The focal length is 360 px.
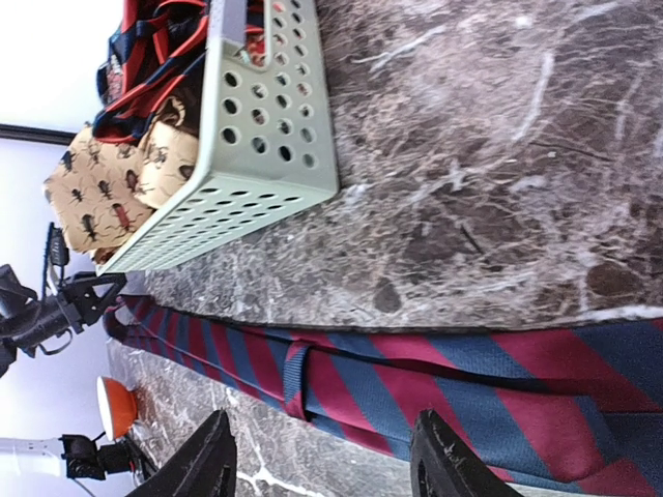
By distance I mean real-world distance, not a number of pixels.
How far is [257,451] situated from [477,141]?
25.2cm

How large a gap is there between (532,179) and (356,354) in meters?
0.111

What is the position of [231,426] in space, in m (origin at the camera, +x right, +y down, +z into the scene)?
(-0.076, 0.148, 0.266)

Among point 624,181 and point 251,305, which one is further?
point 251,305

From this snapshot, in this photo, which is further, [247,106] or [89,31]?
[89,31]

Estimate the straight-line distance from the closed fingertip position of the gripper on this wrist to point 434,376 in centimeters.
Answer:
6.0

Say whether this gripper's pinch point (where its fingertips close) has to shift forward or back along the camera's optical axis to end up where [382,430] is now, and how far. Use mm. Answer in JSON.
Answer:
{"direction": "forward", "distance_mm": 50}

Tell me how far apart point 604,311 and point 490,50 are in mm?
114

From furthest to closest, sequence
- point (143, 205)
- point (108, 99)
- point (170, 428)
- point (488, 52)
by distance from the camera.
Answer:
point (170, 428) > point (108, 99) > point (143, 205) > point (488, 52)

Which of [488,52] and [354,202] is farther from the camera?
[354,202]

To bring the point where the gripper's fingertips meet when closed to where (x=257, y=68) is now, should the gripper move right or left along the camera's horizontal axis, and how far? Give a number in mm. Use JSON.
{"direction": "left", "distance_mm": 31}

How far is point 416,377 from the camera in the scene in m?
0.138

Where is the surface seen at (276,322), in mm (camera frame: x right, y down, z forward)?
(-29, 47, 223)

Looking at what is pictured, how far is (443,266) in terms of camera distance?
141 millimetres

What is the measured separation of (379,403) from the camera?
0.146 m

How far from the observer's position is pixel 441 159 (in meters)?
0.144

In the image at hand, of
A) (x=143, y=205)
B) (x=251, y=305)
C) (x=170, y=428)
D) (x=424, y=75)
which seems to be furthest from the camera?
(x=170, y=428)

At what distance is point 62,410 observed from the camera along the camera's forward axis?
0.648 metres

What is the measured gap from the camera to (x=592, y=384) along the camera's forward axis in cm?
9.0

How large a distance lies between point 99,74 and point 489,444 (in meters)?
0.415

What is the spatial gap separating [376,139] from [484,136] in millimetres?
58

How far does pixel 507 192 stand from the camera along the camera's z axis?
0.122 m

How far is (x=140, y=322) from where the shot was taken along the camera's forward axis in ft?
1.380

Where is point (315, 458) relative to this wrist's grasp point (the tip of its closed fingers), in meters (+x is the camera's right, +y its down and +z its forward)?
(-0.004, 0.076, 0.098)

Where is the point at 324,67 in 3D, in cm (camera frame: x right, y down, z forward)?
(0.2, -11.2, 20.0)

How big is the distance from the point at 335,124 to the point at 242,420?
22.5 cm

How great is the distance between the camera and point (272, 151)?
0.504 feet
